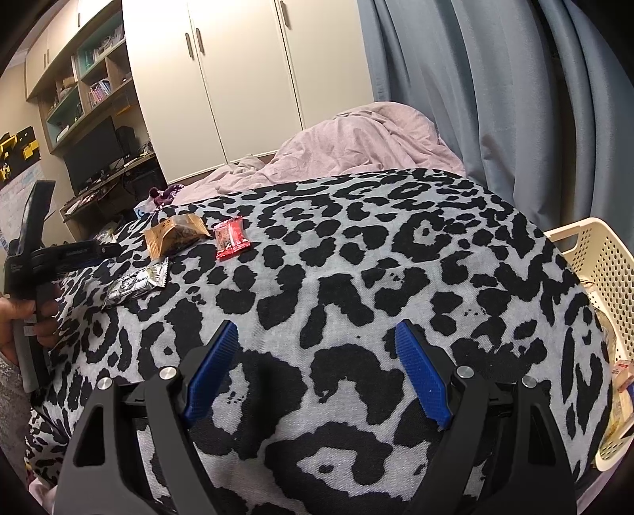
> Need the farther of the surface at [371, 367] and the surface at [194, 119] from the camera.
surface at [194, 119]
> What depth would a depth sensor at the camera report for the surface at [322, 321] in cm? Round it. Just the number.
15
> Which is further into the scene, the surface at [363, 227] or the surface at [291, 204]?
surface at [291, 204]
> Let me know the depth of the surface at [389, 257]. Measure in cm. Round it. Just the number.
18
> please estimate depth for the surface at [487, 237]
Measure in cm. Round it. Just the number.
18
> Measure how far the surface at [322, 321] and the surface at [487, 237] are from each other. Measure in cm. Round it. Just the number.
16
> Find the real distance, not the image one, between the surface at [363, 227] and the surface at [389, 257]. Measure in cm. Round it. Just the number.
5
